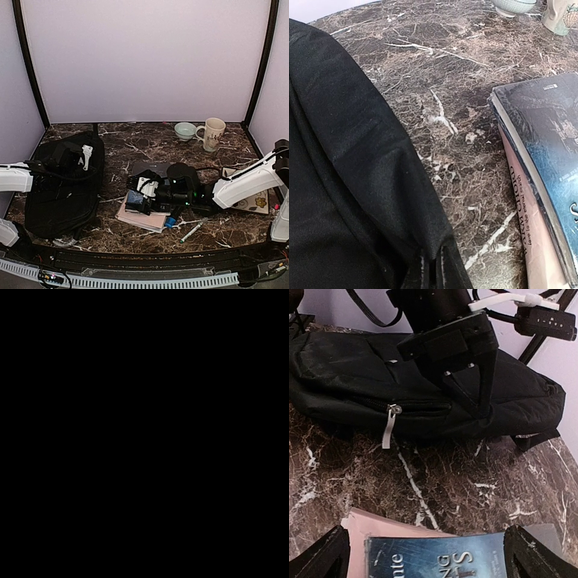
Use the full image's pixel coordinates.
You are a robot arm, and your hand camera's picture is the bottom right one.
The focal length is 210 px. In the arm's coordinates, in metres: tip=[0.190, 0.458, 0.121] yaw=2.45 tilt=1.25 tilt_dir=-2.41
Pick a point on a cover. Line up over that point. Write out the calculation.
Cover: at (444, 556)
Spot straight below the gripper: (398, 554)
Offset right in the image ~ 0.035 m
Offset up in the image ~ 0.002 m
Image right, in the arm's axes = (cos(yaw), sin(yaw)) = (cos(2.45), sin(2.45)) = (-0.770, 0.638)
Image up, in the arm's axes = (-sin(yaw), cos(yaw)) = (-0.638, -0.770)
Move = offset right * image right + offset up * image up = 0.035 * (-0.770, 0.638) + 0.002 * (-0.638, -0.770) = (-0.028, 0.021) m
Goal = tip + move = (0.190, 0.458) + (-0.028, 0.021) = (0.162, 0.479) m
Length of the move = sqrt((-0.028)**2 + 0.021**2) = 0.035 m
Lined up before moving (within 0.02 m)? 0.035 >= 0.02, so no
